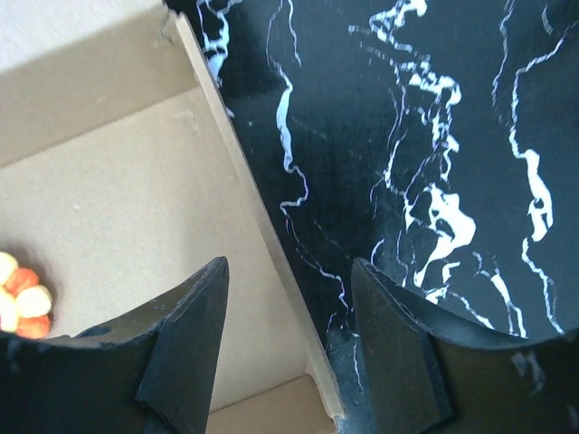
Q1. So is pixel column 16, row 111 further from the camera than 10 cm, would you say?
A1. Yes.

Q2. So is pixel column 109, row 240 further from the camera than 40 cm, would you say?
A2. No.

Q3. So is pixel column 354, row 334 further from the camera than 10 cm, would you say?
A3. Yes.

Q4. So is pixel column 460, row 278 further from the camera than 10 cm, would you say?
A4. Yes.

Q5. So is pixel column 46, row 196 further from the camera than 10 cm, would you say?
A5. Yes.

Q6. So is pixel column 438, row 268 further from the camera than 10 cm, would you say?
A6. Yes.

